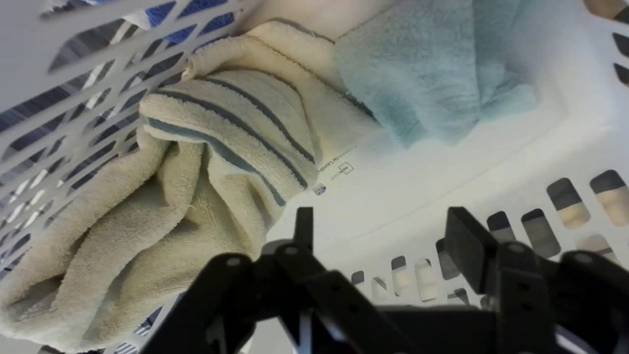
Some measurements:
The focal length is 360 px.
**what depth is the pale blue cloth at (418,73) at
Give it in centimeters. Round it.**
26 cm.

**Estimate, in the real 3D scene, the distance from the pale blue cloth at (418,73) to the spot at pixel (293,120). Give it in centimeters. Round it.**
10 cm.

**ok so the spot at pixel (442,153) and the spot at pixel (229,116), which one is further away from the camera in this shot**
The spot at pixel (442,153).

**Could you estimate how far the spot at pixel (171,189) is from the camera, in centimeters? Round it.**
27 cm.

**camera to the spot at pixel (419,251) distance pls
Give it in centimeters. Round it.**
40 cm.

**Can you tell how far the spot at pixel (237,15) is from the camera, in centimeters? Round it.**
26 cm.

